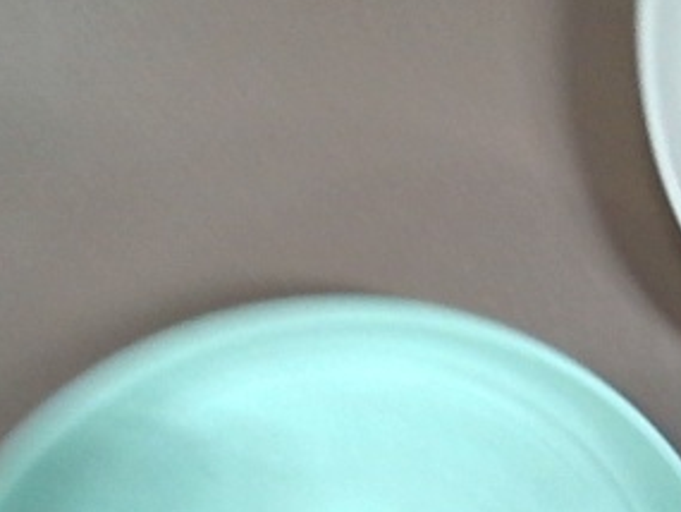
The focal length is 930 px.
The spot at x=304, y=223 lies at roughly 231mm from the camera.
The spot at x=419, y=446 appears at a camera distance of 228mm.
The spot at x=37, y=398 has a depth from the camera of 231mm.
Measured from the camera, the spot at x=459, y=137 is 231mm away.
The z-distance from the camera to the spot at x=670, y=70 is 211mm.
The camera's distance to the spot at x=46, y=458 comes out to 209mm.
